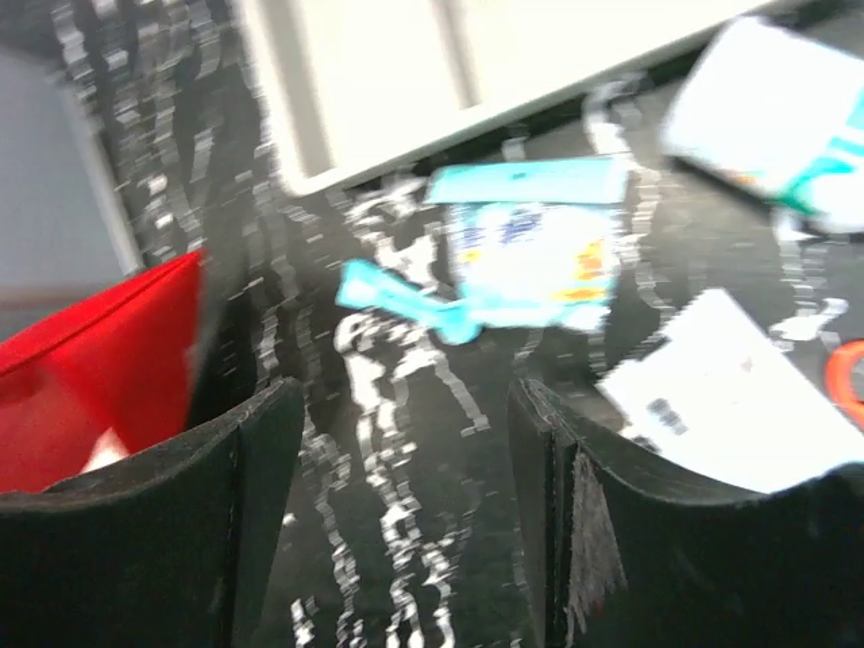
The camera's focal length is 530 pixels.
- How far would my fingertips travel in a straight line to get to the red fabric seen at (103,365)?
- 15.1cm.
